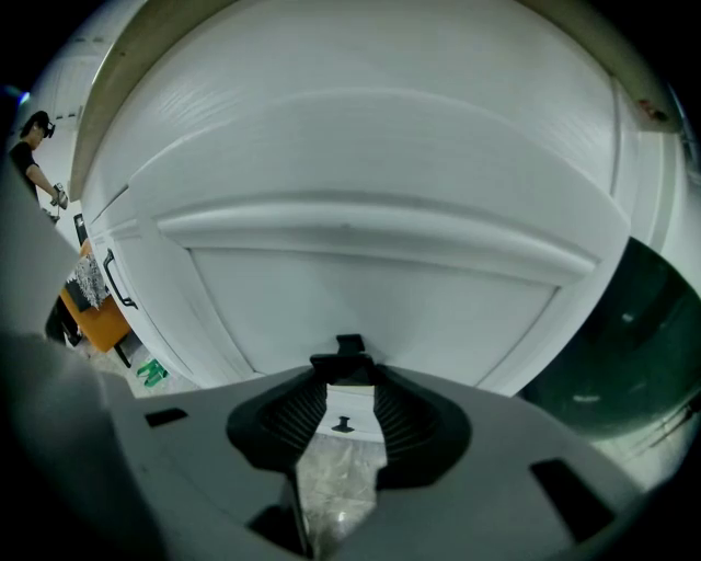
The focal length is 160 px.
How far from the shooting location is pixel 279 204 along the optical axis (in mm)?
64

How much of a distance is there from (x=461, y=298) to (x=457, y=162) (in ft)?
0.23

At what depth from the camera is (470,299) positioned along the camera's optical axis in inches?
3.27

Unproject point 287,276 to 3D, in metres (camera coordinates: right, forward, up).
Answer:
(-0.038, 0.094, 0.005)

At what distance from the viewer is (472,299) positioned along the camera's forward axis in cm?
8.3

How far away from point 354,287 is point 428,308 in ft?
0.15

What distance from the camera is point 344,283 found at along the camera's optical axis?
9.0 centimetres

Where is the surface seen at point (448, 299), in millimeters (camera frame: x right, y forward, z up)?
(54, 85, -9)

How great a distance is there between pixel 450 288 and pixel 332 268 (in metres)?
0.06

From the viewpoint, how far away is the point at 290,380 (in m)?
0.08

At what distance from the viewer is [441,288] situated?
8.2 cm

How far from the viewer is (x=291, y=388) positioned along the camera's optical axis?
7.0 centimetres

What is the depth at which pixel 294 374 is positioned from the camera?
8.7cm

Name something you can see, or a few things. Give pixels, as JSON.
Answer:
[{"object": "black bar handle", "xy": [115, 278]}]
